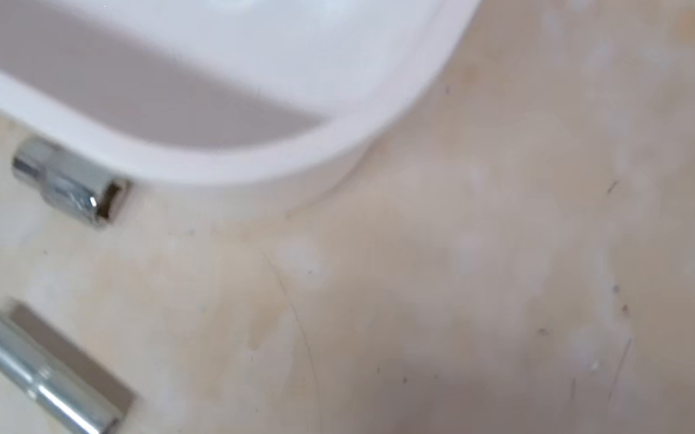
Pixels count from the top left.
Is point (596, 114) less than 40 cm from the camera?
yes
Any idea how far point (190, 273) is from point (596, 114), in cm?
approximately 12.7 cm
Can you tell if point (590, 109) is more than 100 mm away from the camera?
yes
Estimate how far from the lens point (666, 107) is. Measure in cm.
approximately 18.9 cm
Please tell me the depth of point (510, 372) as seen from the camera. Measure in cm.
approximately 16.3 cm
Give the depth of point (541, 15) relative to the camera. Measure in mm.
approximately 194 mm
